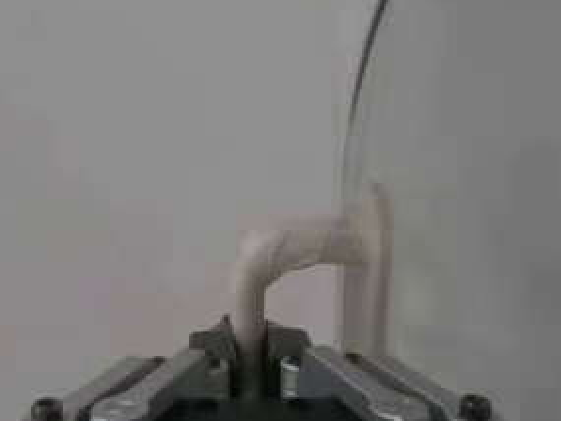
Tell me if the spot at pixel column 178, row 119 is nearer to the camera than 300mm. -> No.
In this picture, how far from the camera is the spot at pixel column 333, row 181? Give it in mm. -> Approximately 543mm.
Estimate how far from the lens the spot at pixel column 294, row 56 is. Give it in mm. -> Approximately 528mm.
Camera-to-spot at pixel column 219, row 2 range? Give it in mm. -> Approximately 514mm.
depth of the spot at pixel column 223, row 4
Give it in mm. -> Approximately 515mm.
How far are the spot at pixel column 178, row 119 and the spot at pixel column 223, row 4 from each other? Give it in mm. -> Approximately 99mm.
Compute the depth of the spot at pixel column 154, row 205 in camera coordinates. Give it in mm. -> Approximately 519mm.
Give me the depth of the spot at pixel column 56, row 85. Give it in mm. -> Approximately 497mm.
